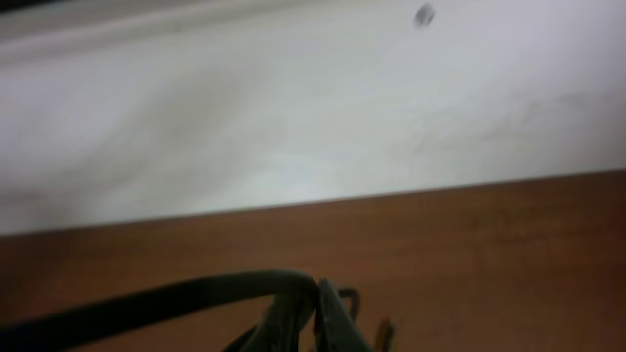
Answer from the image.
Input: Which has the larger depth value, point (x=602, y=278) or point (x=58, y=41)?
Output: point (x=602, y=278)
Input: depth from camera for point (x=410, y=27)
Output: 0.307 m
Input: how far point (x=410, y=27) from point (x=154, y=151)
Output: 0.374 m
